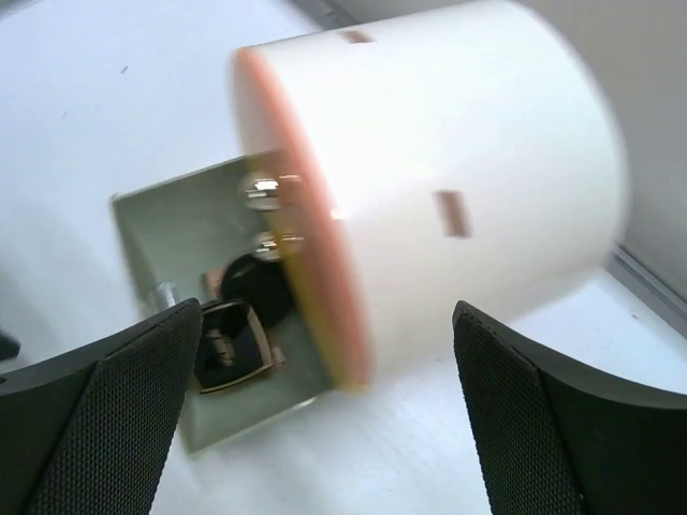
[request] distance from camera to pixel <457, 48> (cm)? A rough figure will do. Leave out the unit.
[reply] 22
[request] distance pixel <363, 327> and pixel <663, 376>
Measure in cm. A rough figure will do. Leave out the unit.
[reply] 41
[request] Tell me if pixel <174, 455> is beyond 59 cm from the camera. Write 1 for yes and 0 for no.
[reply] 0
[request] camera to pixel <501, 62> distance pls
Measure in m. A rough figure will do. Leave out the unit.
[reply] 0.22
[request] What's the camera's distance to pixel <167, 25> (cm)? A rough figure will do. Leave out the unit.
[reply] 53
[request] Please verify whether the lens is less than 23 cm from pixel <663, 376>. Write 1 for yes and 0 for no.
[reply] 0
